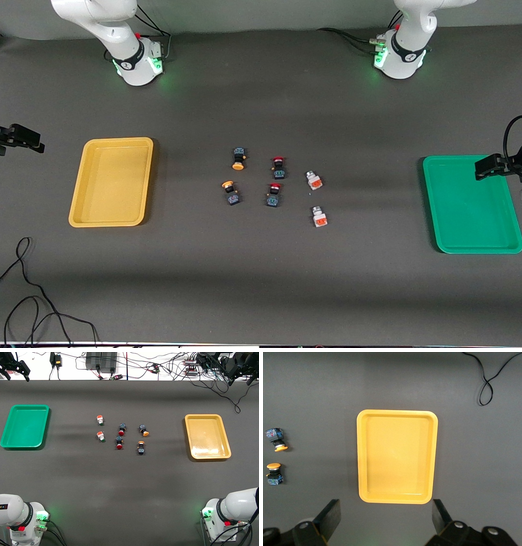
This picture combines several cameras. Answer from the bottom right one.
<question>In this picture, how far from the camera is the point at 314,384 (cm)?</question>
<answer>51.9 centimeters</answer>
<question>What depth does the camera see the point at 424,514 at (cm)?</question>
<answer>61.2 centimeters</answer>
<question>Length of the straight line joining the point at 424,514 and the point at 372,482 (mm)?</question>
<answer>240 millimeters</answer>
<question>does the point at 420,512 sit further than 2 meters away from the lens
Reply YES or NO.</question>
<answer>NO</answer>
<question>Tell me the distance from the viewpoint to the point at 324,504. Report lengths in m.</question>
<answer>0.614 meters</answer>
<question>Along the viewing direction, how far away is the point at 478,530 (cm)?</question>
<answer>62.1 centimeters</answer>
